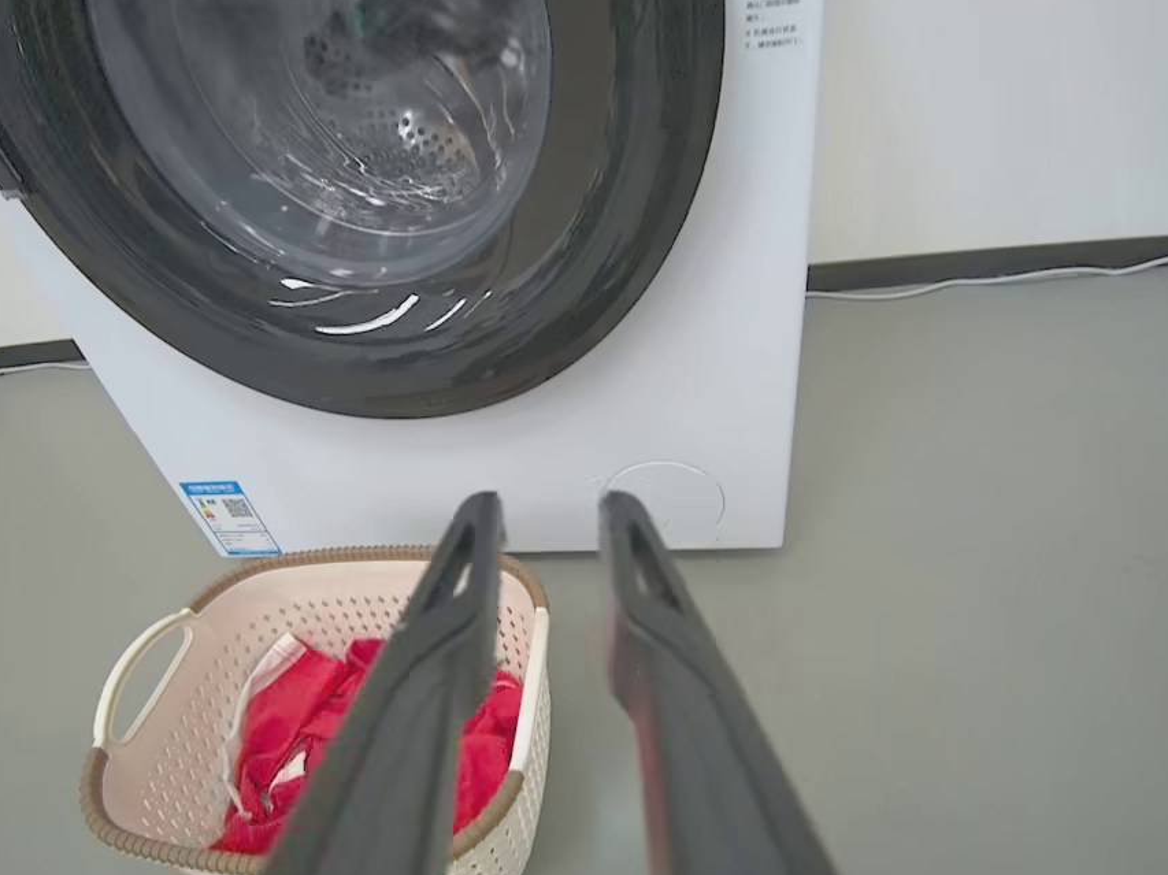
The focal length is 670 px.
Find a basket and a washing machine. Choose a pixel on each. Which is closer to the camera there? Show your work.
Basket: pixel (325, 594), depth ≈ 58.4 cm
Washing machine: pixel (397, 140), depth ≈ 49.0 cm
Compare the depths: 49.0 < 58.4
Closer to the camera: washing machine
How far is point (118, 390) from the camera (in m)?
0.636
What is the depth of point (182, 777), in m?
0.500
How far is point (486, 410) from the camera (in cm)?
58.6
